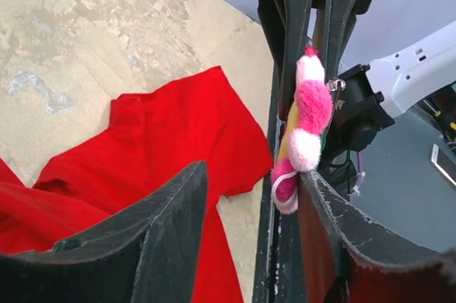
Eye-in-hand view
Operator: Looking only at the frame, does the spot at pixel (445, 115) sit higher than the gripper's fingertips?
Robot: Yes.
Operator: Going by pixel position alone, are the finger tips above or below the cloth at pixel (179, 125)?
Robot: Below.
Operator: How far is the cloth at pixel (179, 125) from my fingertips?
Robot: 312 mm.
